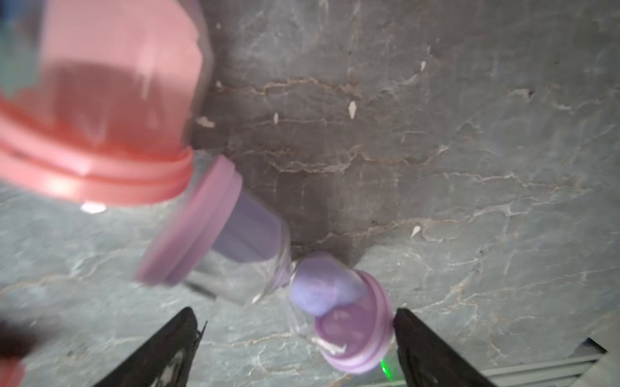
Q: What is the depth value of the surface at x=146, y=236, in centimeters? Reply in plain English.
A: Measured from the camera, the surface at x=146, y=236 is 9.6 centimeters away.
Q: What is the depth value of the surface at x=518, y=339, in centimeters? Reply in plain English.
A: The distance from the camera to the surface at x=518, y=339 is 22.4 centimeters.
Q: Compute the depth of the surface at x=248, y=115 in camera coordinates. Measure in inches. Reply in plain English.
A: The surface at x=248, y=115 sits 3.3 inches from the camera.
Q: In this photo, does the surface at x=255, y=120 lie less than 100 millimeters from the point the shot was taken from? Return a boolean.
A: True
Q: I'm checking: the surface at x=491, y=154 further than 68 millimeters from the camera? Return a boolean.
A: True
